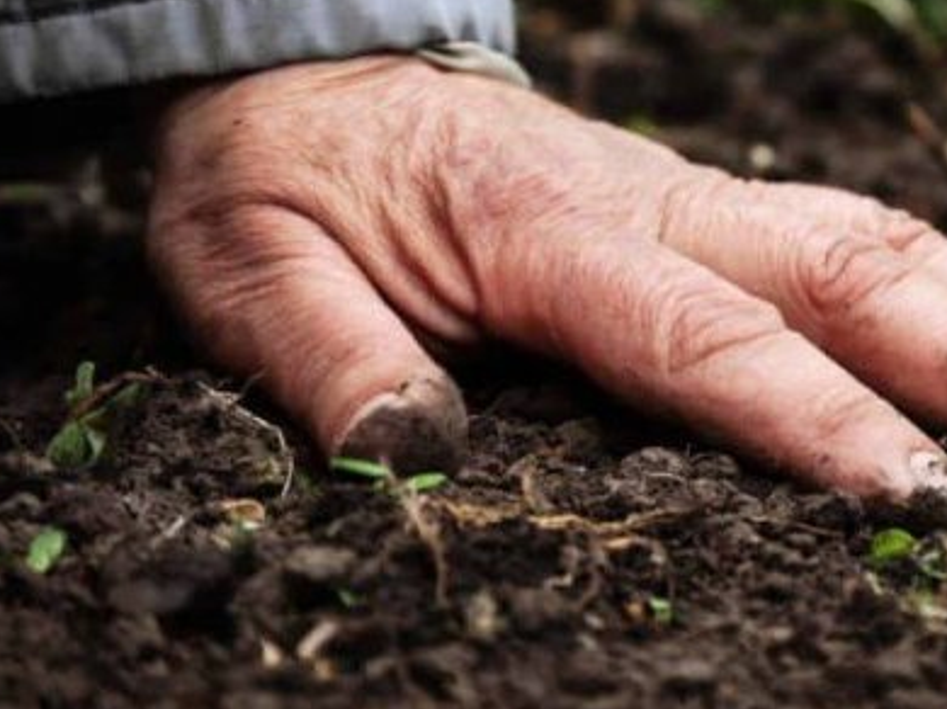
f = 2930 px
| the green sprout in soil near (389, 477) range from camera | 0.450m |
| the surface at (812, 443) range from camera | 0.470m |
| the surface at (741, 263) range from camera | 0.509m |
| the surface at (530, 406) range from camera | 0.502m |
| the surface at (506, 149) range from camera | 0.518m |
